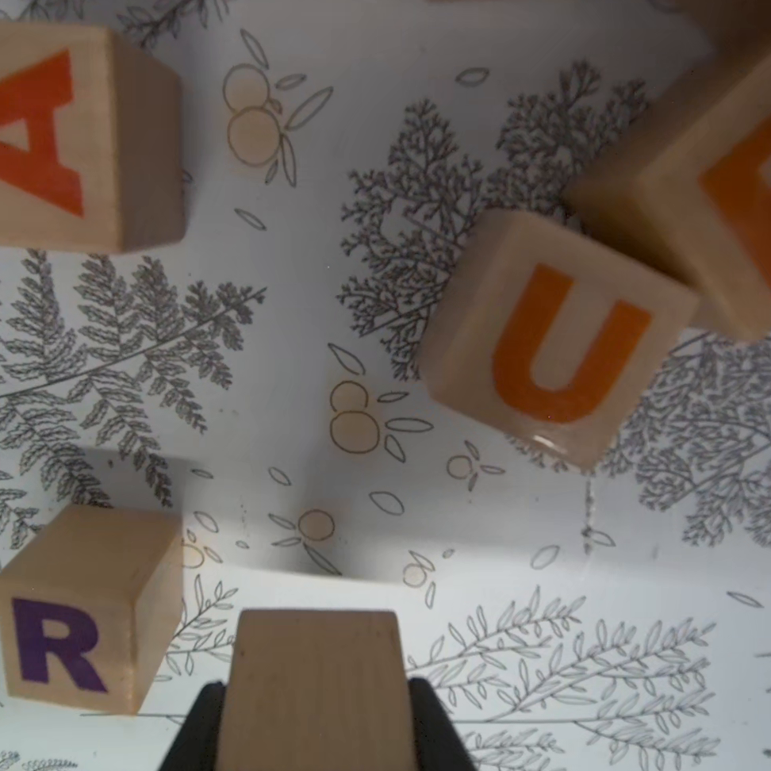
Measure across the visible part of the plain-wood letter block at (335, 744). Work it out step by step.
Physical size ≈ 2.9 cm
Opposite edges: (217, 744), (413, 744)
Size in the image = 413 − 217 = 196 px
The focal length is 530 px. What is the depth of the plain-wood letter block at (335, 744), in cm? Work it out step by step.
Distance = focal length × physical size ÷ size in the image = 530 × 2.9 ÷ 196 = 7.8 cm
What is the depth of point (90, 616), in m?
0.10
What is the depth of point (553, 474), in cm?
11.8
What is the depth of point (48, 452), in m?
0.13
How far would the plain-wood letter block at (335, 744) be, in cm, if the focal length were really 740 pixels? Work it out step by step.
Distance = focal length × physical size ÷ size in the image = 740 × 2.9 ÷ 196 = 10.9 cm
